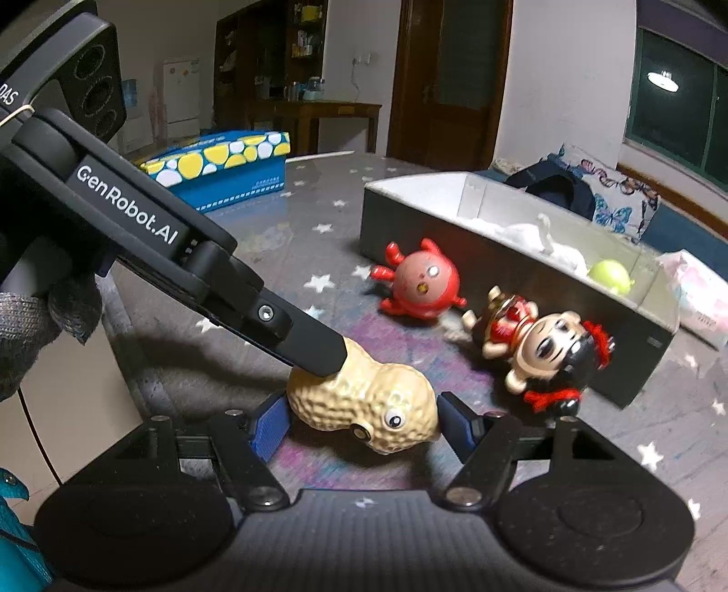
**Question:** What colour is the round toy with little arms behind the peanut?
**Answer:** The round toy is red.

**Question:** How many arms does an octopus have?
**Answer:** Eight arms

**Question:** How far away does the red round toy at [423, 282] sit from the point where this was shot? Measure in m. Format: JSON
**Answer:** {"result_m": 0.225}

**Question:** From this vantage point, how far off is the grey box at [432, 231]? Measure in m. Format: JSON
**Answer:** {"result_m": 0.254}

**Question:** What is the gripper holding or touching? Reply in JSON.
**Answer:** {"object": "peanut-shaped toy"}

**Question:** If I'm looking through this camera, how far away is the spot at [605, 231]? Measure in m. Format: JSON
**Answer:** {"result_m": 0.301}

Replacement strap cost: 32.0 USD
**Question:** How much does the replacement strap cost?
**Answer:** 32.0 USD

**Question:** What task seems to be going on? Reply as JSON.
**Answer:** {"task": "picking up toys, probably to put them in the open box"}

